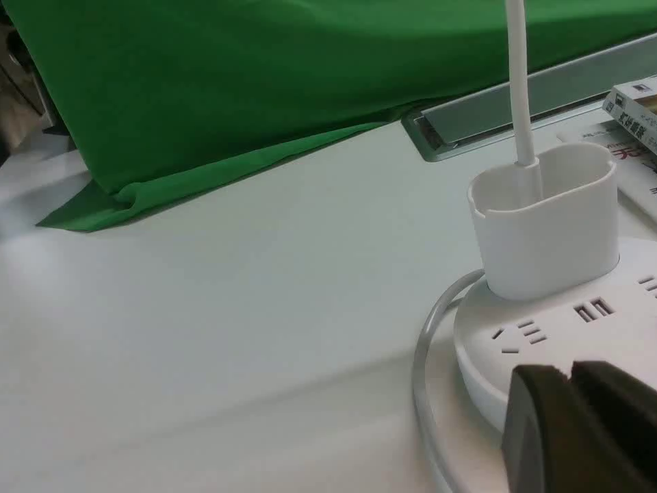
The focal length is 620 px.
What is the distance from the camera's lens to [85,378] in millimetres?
429

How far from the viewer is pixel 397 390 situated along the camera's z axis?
331 mm

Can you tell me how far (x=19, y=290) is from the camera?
0.572 m

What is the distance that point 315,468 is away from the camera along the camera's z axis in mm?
308

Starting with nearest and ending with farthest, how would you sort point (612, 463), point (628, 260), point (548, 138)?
point (612, 463) < point (628, 260) < point (548, 138)

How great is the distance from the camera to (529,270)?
0.304 m

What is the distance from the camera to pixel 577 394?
0.103 m

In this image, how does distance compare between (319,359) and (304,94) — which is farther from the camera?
(304,94)

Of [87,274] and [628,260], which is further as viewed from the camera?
[87,274]

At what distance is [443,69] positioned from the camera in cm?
61.2

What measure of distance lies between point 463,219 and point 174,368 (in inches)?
8.94

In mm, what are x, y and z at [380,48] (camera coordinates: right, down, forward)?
(51, -192, 601)

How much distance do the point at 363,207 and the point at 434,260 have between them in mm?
110

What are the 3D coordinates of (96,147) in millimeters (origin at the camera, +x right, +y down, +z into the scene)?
(-241, -103, 647)

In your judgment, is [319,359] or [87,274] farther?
[87,274]

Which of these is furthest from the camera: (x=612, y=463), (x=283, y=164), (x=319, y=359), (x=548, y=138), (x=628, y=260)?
(x=283, y=164)

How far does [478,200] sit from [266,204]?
0.288 metres

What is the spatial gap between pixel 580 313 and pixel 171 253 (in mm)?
359

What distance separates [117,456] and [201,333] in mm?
101

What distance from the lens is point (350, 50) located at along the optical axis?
23.87 inches

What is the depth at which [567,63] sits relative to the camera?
2.008ft

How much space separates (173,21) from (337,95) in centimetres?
17.3

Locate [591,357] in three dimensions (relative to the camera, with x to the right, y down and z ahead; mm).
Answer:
(116, 49, 272)
